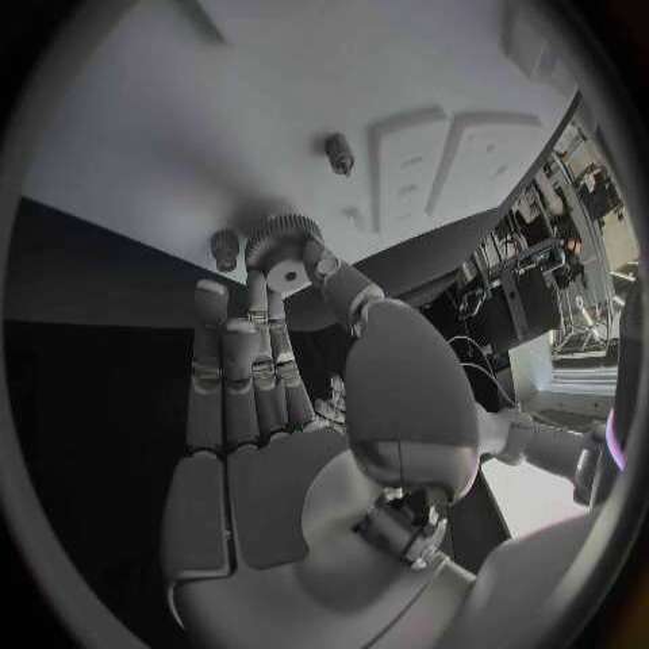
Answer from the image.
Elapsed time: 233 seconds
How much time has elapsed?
233 seconds
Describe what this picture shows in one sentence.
A robot hand with jointed fingers grips a round toothed part at the edge of a pale tabletop, with other small parts on the table and a cluttered room in the background.
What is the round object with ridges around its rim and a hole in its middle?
A gear
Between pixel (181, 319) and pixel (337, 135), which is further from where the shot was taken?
Pixel (181, 319) is farther.
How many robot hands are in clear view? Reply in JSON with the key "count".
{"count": 1}
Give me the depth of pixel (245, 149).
Looks like 3.0 inches.
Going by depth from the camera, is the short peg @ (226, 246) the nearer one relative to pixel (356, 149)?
No
